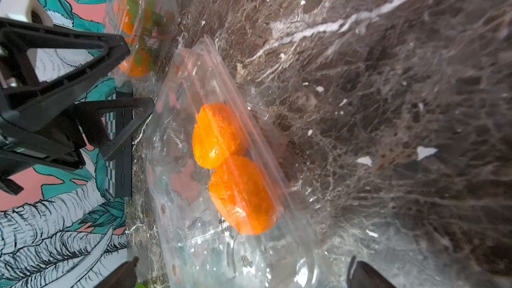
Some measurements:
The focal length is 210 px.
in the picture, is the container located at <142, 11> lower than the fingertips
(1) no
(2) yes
(1)
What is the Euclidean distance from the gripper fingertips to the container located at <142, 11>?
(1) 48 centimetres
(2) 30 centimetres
(2)
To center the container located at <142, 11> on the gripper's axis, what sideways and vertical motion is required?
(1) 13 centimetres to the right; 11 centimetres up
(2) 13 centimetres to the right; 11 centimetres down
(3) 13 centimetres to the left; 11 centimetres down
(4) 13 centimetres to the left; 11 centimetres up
(4)
